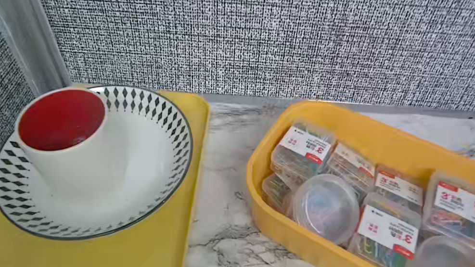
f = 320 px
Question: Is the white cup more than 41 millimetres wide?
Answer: yes

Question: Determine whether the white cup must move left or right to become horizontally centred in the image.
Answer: right

